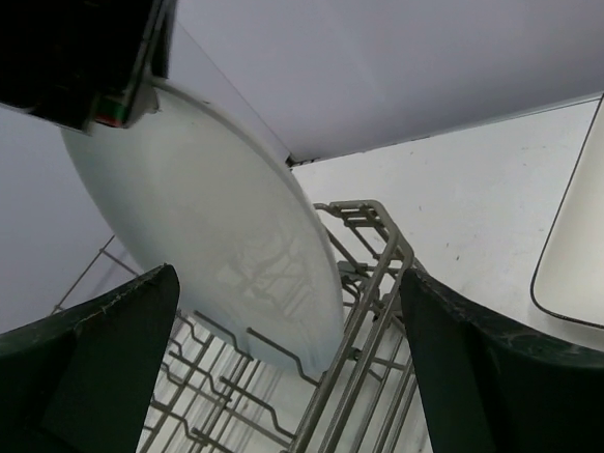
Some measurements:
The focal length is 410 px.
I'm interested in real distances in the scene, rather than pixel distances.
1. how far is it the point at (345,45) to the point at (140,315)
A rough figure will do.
Roughly 51 cm.
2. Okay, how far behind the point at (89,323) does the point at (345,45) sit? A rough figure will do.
Roughly 45 cm.
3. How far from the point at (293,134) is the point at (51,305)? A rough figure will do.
Roughly 46 cm.
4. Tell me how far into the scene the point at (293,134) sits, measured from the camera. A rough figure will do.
Roughly 73 cm.
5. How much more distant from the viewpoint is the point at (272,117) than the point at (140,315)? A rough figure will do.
Roughly 61 cm.
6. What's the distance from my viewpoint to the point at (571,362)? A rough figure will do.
Roughly 6 cm.
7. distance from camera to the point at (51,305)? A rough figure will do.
Roughly 51 cm.
